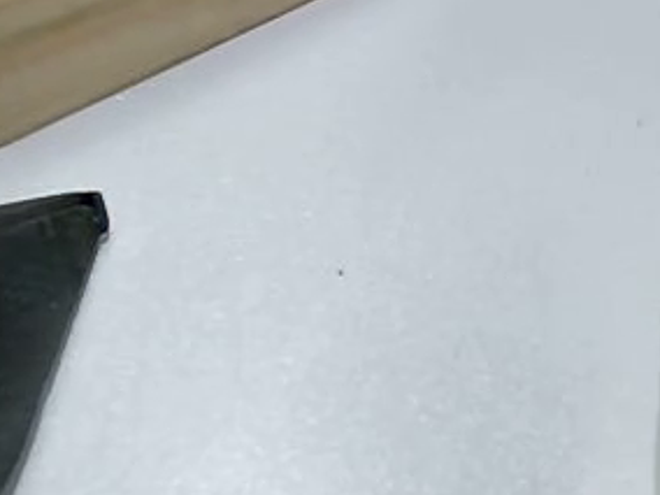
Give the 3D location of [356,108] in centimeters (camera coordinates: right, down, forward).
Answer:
(0.5, -2.4, 12.0)

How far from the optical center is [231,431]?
3.70 inches

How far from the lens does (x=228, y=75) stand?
0.12 meters

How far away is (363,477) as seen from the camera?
9.3 cm

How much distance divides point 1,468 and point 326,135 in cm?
6.2

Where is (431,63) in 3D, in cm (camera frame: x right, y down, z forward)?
(1.8, -3.4, 12.7)

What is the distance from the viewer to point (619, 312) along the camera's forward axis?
0.354 feet

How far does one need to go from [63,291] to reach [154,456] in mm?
23

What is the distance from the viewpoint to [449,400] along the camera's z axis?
9.8 cm

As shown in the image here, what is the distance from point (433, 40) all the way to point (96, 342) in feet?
0.25

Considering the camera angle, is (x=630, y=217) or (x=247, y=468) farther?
(x=630, y=217)

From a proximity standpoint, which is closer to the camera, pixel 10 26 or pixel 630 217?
pixel 10 26

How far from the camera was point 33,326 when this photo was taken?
8.5 cm

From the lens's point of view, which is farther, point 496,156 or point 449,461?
point 496,156

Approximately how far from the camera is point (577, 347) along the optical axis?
10.4 centimetres

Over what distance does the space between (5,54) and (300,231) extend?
0.04 m

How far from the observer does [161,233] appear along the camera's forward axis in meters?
0.10

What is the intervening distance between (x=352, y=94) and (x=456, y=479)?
0.06 m

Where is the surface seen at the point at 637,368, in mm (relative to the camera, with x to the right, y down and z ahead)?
(47, 19, 104)

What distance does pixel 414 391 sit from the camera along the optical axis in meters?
0.10

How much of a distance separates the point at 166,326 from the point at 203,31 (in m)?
0.05
